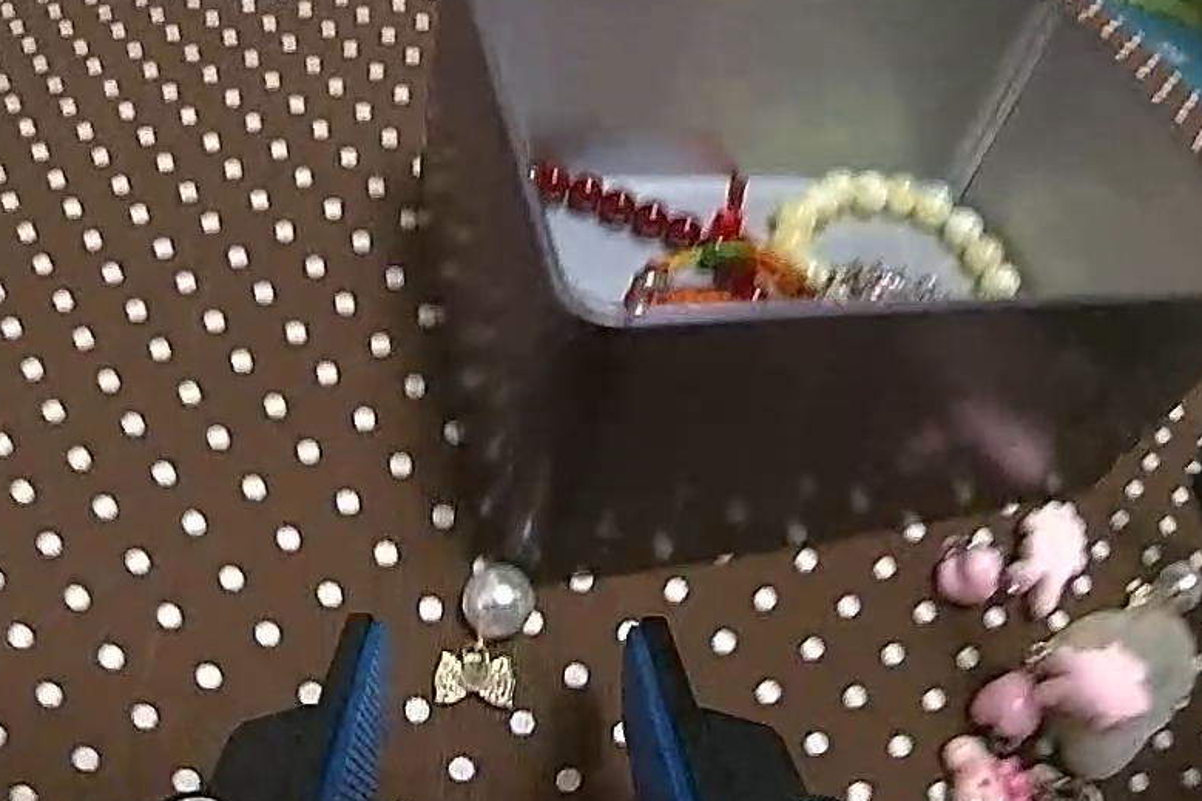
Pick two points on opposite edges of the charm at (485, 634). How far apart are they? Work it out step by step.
Real size ≈ 2.1 cm
Opposite edges: (472, 696), (502, 564)
Apparent size = √((502 − 472)² + (696 − 564)²) = 135 px
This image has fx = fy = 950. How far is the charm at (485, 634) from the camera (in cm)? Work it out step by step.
Depth = focal length × real size ÷ apparent size = 950 × 2.1 ÷ 135 = 14.8 cm
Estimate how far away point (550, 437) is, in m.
0.119
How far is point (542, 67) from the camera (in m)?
0.180
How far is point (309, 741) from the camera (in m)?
0.091
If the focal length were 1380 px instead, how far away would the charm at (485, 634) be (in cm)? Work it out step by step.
Depth = focal length × real size ÷ apparent size = 1380 × 2.1 ÷ 135 = 21.5 cm
